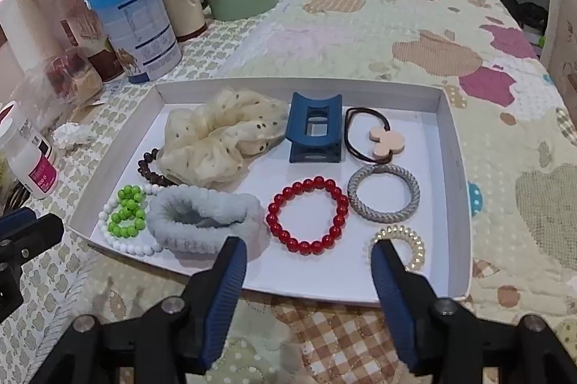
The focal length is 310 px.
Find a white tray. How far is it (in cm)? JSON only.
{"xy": [338, 275], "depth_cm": 21.5}
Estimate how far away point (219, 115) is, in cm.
29.2
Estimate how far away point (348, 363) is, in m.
0.177
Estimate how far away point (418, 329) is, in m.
0.070
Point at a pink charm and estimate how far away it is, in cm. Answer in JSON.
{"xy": [389, 140], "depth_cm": 28.1}
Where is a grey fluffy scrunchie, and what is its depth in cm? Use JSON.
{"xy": [187, 218], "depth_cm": 21.5}
